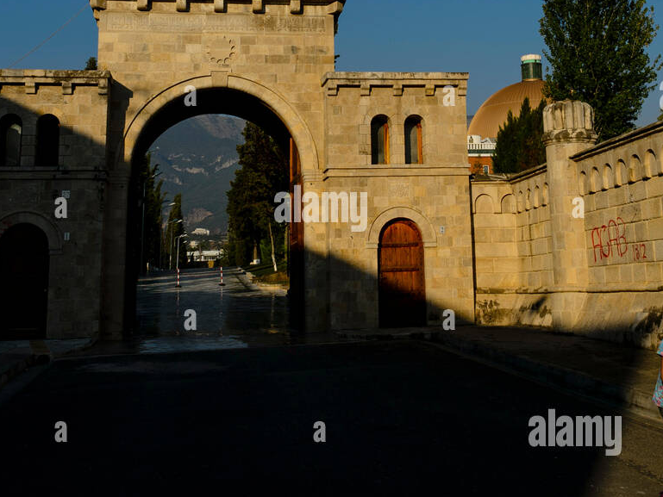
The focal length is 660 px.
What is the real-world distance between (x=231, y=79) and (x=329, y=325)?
298 inches

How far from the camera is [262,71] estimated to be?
19101 millimetres

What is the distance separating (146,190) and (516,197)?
152 feet

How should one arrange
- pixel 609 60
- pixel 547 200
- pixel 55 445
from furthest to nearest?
pixel 609 60 > pixel 547 200 > pixel 55 445

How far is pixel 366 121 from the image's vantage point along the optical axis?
18633mm

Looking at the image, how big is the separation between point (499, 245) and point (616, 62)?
14.2 meters

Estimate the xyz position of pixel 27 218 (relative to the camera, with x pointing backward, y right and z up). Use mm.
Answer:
(-17031, -7885, 783)

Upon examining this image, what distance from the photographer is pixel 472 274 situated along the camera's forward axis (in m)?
18.6

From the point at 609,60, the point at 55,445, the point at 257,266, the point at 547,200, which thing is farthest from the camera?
the point at 257,266

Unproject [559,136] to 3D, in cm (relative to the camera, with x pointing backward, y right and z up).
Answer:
(-1517, 518, 255)

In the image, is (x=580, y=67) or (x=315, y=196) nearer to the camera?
(x=315, y=196)

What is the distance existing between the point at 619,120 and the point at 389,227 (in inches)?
605

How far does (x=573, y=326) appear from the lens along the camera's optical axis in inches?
562

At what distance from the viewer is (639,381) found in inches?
327

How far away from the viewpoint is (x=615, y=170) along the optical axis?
1330cm

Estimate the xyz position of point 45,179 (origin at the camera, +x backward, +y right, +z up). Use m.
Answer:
(-17.19, -7.48, 1.80)

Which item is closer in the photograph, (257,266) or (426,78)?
(426,78)

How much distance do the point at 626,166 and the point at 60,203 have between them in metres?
13.4

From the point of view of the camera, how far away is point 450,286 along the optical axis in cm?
1841

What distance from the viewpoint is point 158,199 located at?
68472 millimetres

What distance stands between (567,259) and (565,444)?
348 inches

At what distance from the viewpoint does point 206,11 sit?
1898 cm
